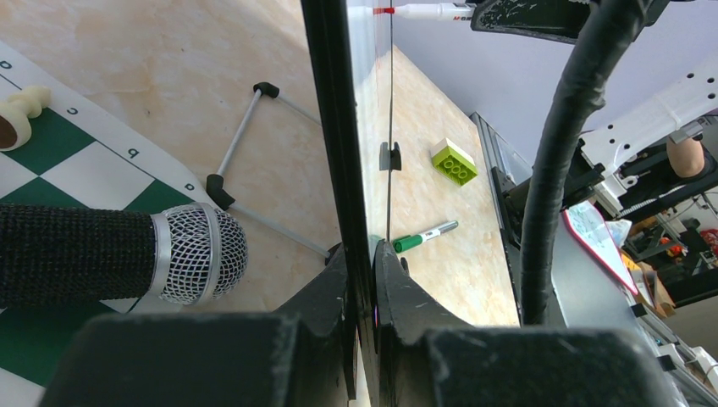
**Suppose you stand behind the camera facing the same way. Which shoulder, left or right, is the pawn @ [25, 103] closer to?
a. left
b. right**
a. left

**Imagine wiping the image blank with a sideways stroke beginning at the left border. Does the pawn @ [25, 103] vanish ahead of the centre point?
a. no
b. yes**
b. yes

